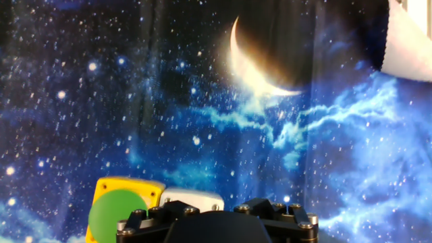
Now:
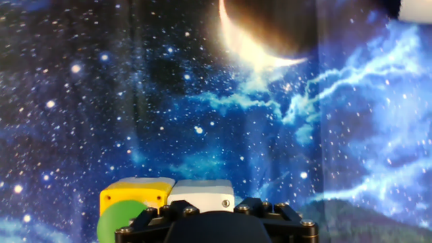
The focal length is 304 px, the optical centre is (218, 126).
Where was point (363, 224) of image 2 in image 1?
out of view
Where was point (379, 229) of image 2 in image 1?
out of view
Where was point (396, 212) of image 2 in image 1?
out of view
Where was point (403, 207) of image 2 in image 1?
out of view
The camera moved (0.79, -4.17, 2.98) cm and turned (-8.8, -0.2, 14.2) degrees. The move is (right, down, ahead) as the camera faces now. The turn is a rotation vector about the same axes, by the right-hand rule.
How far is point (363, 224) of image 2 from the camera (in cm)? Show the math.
Match in image 1: out of view, so can't triangulate
Depth by eye ≈ 40.6 cm
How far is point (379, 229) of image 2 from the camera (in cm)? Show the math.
Match in image 1: out of view, so can't triangulate
Depth by eye ≈ 40.8 cm
